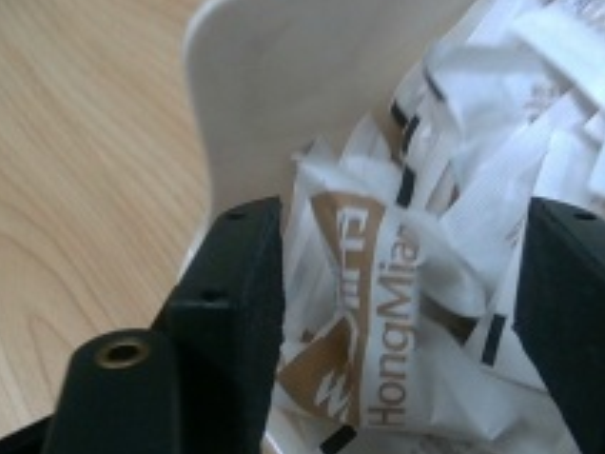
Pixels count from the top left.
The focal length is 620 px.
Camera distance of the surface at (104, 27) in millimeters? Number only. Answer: 260
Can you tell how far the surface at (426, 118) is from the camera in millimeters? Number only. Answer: 127
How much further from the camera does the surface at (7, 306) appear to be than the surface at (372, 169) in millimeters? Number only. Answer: 64
